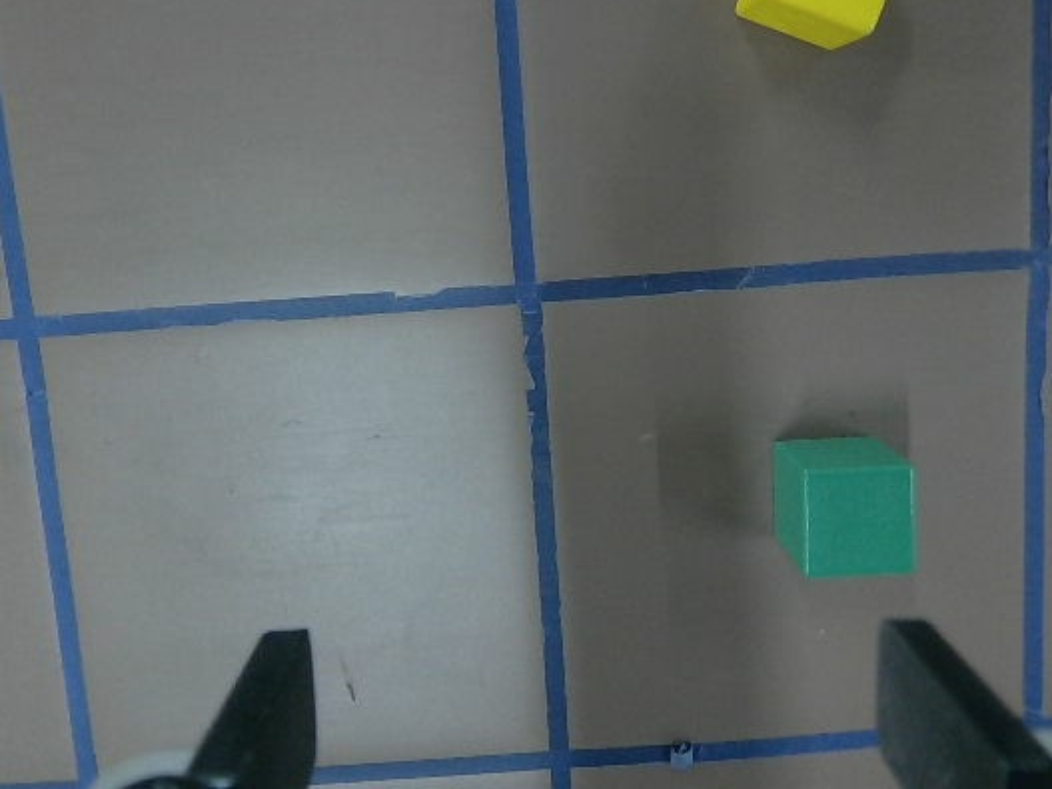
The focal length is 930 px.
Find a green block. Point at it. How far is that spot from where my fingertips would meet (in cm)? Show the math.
Where the fingertips would meet: pixel (588, 645), depth ≈ 16.0 cm
Green block: pixel (841, 490), depth ≈ 39.8 cm
Forward = object depth - fingertip depth = 39.8 - 16.0 = 23.8 cm
Right of the fingertips ≈ 12.7 cm
Down from the fingertips ≈ 1.9 cm
Straight-line distance = √(forward² + right² + down²) = √(23.8² + 12.7² + 1.9²) = 27.0 cm
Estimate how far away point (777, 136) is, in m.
0.428
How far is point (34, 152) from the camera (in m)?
0.429
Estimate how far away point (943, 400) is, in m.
0.444
